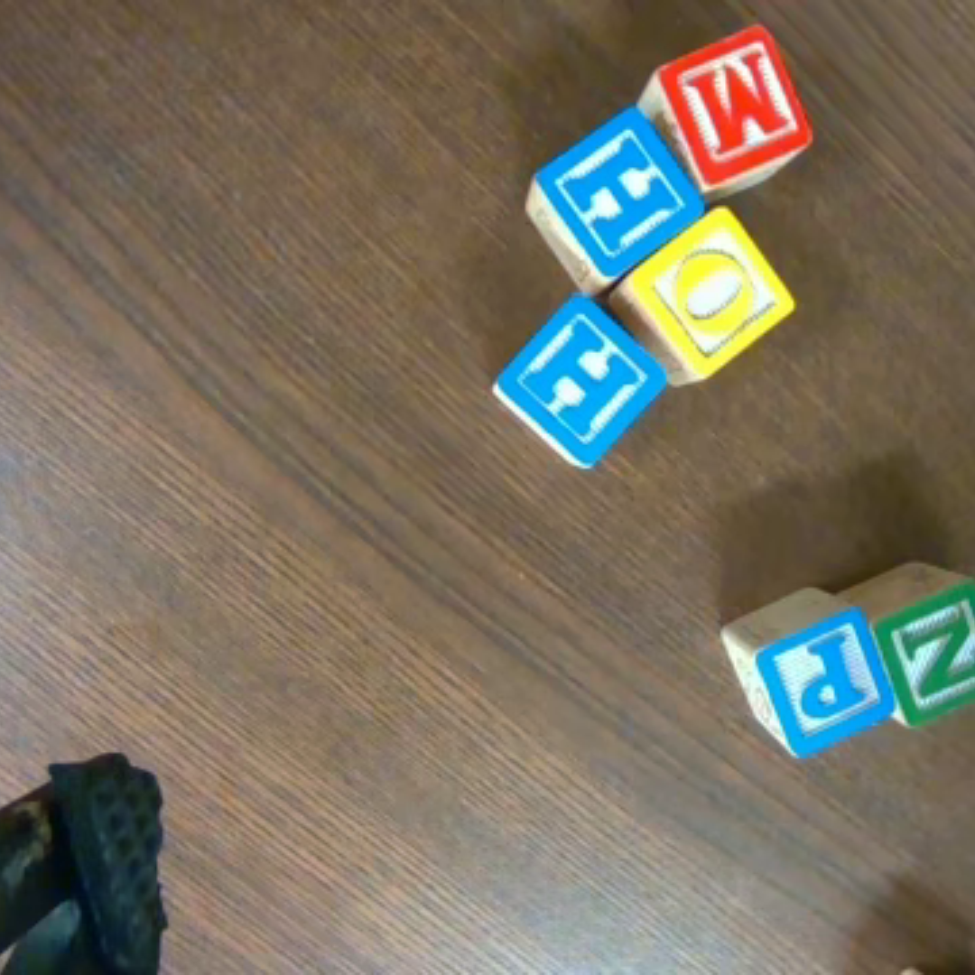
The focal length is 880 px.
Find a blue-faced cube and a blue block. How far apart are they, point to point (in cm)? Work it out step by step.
Blue-faced cube: at (580, 383), depth ~ 20.5 cm
Blue block: at (821, 667), depth ~ 21.7 cm
Offset across the image ~ 9.1 cm
Depth offset = 21.7 - 20.5 = 1.2 cm
Straight-line distance = sqrt(offset across the image**2 + depth offset**2) = sqrt(9.1**2 + 1.2**2) = 9.2 cm
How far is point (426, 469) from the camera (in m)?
0.23
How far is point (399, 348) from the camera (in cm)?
22.8
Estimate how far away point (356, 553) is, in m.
0.23
